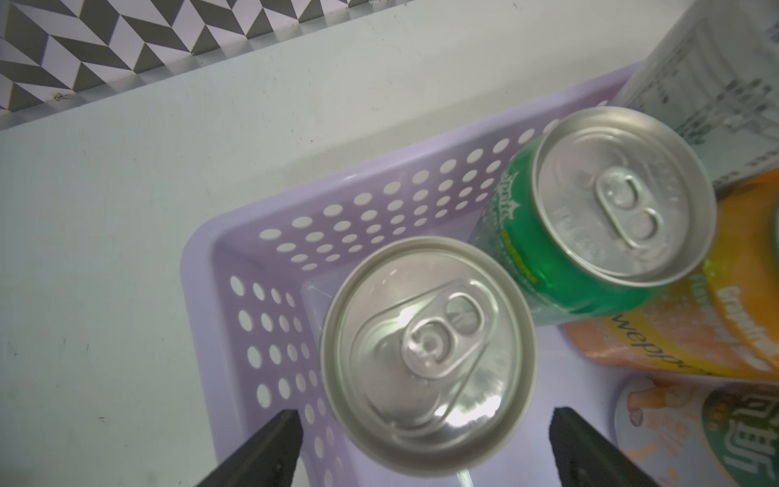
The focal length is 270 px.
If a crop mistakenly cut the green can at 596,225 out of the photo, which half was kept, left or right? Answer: left
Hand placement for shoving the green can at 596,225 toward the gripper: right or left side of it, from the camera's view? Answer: right
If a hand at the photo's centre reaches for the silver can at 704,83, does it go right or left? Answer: right
